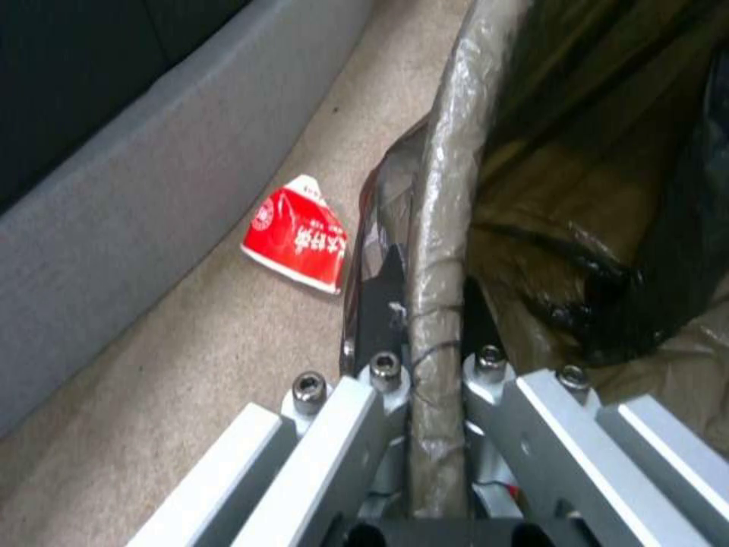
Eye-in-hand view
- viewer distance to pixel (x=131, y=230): 44 centimeters
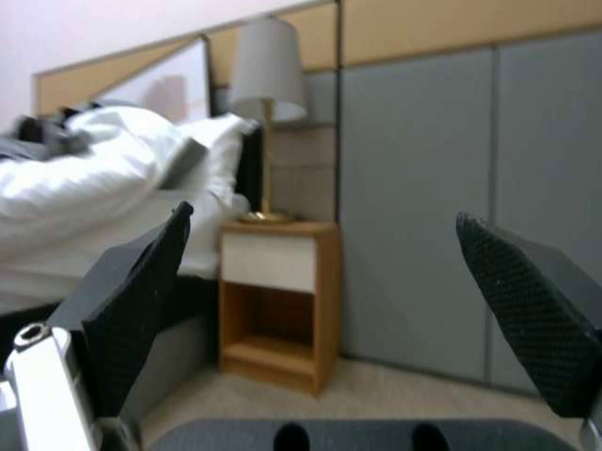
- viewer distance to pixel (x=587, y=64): 94 centimeters
